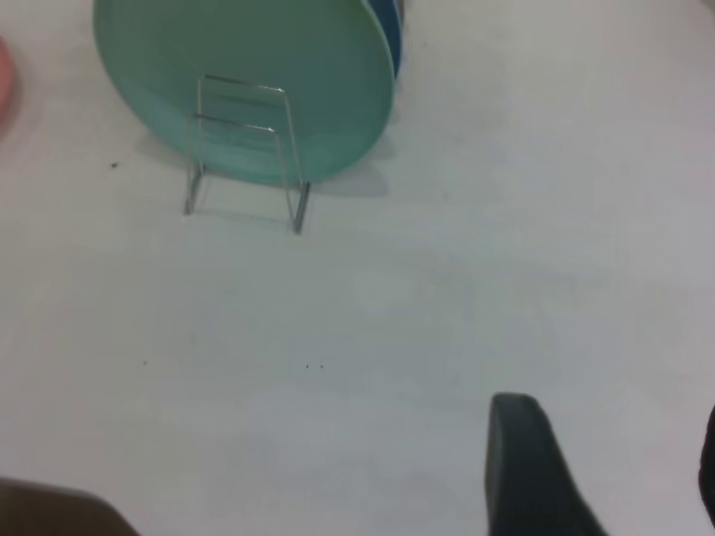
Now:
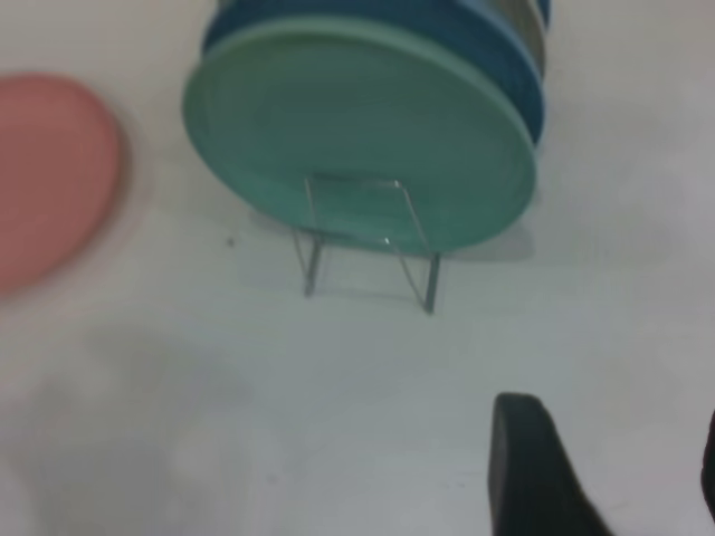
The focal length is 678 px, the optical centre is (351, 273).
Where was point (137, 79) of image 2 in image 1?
[34, 29]
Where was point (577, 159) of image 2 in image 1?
[424, 127]
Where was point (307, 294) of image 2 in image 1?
[187, 214]
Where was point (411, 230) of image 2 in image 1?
[287, 159]
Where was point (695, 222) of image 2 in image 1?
[513, 178]
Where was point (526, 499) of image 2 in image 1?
on the gripper
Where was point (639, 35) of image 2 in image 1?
[475, 46]
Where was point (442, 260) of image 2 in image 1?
[311, 192]
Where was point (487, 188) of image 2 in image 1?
[354, 108]
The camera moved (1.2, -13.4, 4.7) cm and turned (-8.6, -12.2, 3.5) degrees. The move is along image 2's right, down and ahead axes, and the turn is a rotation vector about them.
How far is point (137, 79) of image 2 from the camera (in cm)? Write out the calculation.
In image 1: (34, 29)
Lens distortion: small
Without the rotation = (34, 29) rotated by (8.6, 12.2, -3.5) degrees = (166, -54)
Shift in y = -54 - 79 = -133 px
Pixels from centre = -54 - 273 = -327 px
Depth = (focal length * move down - pixels from centre * move ahead) / shift = (678 * (-13.4) - (-327) * 4.7) / (-133) = (-9085.2 - (-1536.9)) / (-133) = -7548.3 / (-133) = 56.8 cm
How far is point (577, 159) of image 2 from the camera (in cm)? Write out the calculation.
In image 1: (424, 127)
Lens distortion: small
Without the rotation = (424, 127) rotated by (8.6, 12.2, -3.5) degrees = (570, -3)
Shift in y = -3 - 159 = -162 px
Pixels from centre = -3 - 273 = -276 px
Depth = (focal length * move down - pixels from centre * move ahead) / shift = (678 * (-13.4) - (-276) * 4.7) / (-162) = (-9085.2 - (-1297.2)) / (-162) = -7788 / (-162) = 48.1 cm
